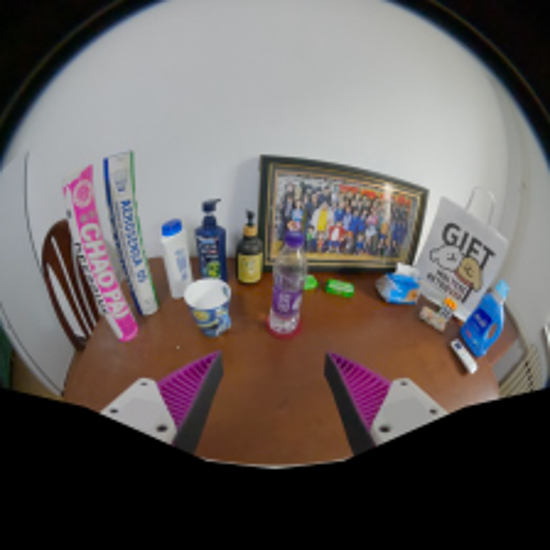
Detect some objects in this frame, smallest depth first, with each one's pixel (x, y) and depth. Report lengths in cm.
clear plastic water bottle: [290, 263], 37.7 cm
white bottle: [173, 239], 44.7 cm
white paper cup: [207, 300], 44.9 cm
dark blue pump bottle: [209, 236], 49.1 cm
blue tissue pack: [394, 288], 57.0 cm
green small packet: [342, 288], 60.0 cm
green small packet: [310, 283], 61.5 cm
framed group photo: [347, 217], 62.7 cm

